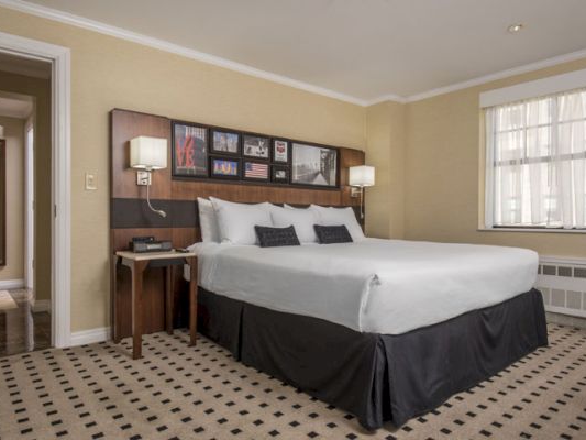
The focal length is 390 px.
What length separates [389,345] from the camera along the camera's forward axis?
75.6 inches

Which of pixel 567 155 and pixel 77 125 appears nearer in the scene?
pixel 77 125

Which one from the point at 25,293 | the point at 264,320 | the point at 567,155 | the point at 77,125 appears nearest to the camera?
the point at 264,320

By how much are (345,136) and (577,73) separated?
2.55m

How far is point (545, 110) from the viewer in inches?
162

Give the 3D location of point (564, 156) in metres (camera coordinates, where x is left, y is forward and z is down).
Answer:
(-2.76, 3.96, -0.64)

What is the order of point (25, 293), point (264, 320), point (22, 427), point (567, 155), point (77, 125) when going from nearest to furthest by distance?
point (22, 427), point (264, 320), point (77, 125), point (567, 155), point (25, 293)

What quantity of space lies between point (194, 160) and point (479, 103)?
11.1 feet

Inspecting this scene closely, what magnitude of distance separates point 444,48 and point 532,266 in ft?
7.20

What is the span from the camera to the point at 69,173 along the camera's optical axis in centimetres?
313

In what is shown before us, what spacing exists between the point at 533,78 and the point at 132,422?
480 centimetres

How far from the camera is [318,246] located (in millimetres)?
3365

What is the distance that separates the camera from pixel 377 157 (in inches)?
210

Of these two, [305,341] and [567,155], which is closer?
[305,341]

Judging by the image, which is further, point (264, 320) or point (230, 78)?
point (230, 78)

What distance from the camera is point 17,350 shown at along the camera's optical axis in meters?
2.96

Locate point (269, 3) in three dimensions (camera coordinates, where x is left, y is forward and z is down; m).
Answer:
(0.18, 2.97, -1.67)

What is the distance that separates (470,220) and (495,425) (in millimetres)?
3134

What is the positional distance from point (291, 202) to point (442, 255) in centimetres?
218

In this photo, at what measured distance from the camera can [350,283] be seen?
6.63 feet

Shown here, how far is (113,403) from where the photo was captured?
213 centimetres

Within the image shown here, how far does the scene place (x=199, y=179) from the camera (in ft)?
12.4

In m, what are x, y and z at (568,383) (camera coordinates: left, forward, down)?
(-1.74, 2.46, 1.03)
